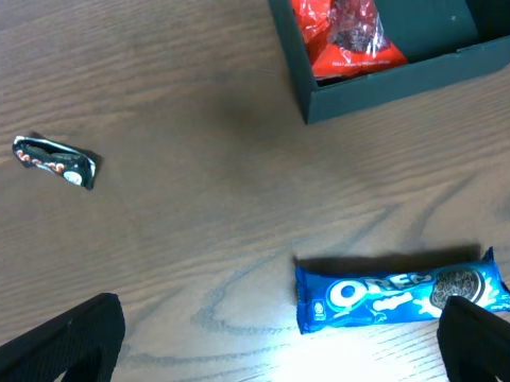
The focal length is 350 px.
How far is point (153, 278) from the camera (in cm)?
32.6
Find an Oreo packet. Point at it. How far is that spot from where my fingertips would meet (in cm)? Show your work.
Where the fingertips would meet: pixel (274, 313), depth ≈ 9.5 cm
Oreo packet: pixel (375, 298), depth ≈ 27.9 cm
Forward = object depth - fingertip depth = 27.9 - 9.5 = 18.4 cm
Right of the fingertips ≈ 8.0 cm
Down from the fingertips ≈ 5.3 cm
Total distance = √(forward² + right² + down²) = √(18.4² + 8.0² + 5.3²) = 20.8 cm
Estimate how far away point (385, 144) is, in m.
0.337
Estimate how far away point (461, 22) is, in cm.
35.0
